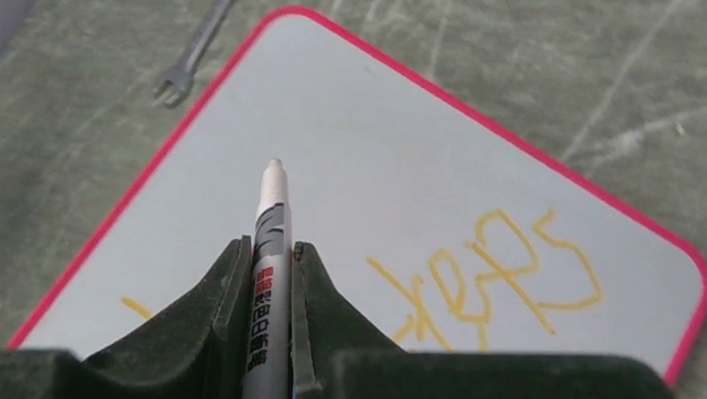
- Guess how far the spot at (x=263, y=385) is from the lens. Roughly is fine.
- That's 4 in.
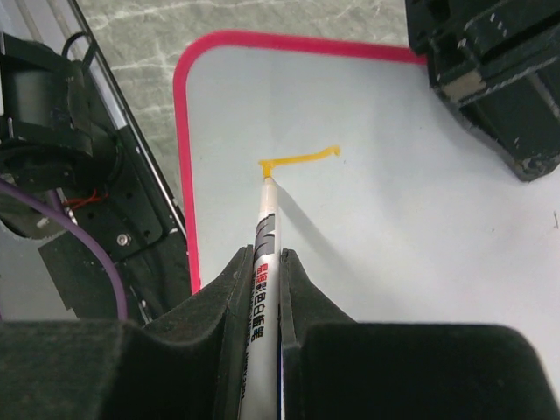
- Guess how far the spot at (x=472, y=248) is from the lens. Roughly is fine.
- That's 7 in.
